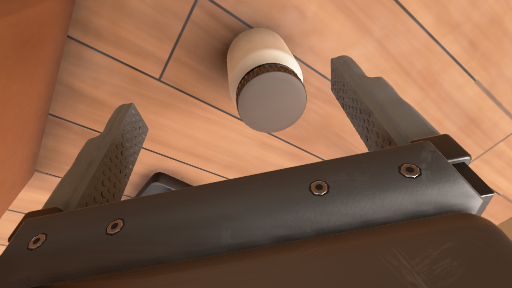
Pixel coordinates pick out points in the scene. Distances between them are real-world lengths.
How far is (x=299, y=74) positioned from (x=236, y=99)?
5.3 cm

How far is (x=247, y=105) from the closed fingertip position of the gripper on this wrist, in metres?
0.036

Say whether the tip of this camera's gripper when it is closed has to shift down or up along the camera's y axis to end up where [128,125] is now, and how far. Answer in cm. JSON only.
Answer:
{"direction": "down", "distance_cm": 1.8}

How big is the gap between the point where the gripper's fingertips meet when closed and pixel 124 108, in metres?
0.060

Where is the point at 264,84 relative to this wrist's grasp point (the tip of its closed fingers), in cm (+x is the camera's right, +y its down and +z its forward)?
(1.9, -1.3, 2.7)

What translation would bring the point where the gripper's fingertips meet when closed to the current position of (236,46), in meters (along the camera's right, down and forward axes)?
(-0.004, -0.055, 0.072)

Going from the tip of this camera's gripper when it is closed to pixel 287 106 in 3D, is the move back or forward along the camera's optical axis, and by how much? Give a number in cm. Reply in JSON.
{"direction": "forward", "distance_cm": 4.0}

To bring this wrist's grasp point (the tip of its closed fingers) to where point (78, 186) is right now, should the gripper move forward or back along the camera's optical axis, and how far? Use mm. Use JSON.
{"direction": "back", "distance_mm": 50}

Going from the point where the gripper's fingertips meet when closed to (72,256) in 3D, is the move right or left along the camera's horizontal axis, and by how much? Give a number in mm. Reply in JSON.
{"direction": "left", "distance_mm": 29}

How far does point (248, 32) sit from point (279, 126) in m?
0.093

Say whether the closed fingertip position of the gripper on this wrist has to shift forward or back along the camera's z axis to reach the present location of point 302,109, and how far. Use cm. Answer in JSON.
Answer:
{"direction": "forward", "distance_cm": 4.3}

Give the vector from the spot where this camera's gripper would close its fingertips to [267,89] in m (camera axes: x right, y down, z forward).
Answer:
(0.021, -0.010, 0.029)

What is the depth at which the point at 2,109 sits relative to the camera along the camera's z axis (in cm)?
16.9

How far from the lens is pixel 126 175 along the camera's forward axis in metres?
0.125

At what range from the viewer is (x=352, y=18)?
0.244 meters

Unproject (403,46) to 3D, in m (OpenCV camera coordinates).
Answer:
(0.151, -0.100, 0.267)

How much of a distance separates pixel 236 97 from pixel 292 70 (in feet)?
0.146

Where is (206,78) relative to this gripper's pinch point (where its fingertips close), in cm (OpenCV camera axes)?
(-3.7, -3.9, 11.4)

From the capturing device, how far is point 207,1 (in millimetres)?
221

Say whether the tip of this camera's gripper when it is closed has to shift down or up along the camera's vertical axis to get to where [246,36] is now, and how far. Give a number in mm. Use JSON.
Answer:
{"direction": "up", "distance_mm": 64}
